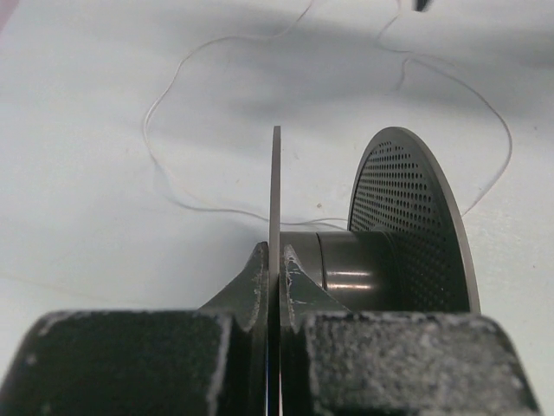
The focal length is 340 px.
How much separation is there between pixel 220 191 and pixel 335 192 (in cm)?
11.5

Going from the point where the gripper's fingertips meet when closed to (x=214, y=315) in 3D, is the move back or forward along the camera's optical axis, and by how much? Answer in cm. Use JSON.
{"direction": "back", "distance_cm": 11.5}

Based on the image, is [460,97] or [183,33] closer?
[460,97]

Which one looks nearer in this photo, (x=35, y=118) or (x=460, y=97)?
(x=460, y=97)

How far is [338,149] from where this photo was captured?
1.135ft

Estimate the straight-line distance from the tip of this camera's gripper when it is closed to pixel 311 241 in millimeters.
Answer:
35

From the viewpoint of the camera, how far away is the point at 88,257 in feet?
1.070

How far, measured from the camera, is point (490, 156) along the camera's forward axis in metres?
0.334

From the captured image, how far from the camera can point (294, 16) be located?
406 millimetres

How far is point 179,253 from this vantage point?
322 millimetres

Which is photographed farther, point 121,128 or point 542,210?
point 121,128

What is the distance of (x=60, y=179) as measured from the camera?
355 mm

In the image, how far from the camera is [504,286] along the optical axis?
0.963 feet

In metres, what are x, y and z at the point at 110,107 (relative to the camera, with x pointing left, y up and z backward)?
(0.192, 0.110, -0.381)

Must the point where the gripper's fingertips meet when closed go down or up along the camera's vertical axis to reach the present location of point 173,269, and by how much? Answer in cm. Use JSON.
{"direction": "down", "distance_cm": 4.5}

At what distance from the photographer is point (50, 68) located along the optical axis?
0.403 m

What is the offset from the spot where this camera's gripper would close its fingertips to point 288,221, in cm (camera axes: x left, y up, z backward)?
(-1.1, 0.1, -17.5)

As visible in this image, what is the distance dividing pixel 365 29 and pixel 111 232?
1.184 feet

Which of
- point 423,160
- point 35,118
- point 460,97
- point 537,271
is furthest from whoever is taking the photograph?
point 35,118

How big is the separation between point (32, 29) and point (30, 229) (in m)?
0.267

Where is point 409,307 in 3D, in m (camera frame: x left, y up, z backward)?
(-0.059, -0.046, -0.150)

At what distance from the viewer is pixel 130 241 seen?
32.9 centimetres

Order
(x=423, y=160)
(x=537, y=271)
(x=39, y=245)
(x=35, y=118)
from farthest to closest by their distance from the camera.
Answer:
(x=35, y=118), (x=39, y=245), (x=537, y=271), (x=423, y=160)

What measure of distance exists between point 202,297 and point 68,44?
1.167ft

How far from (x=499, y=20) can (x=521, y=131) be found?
0.473ft

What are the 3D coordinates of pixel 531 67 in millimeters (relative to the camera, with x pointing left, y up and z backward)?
(-276, 148, -364)

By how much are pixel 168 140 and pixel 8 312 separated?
22.5cm
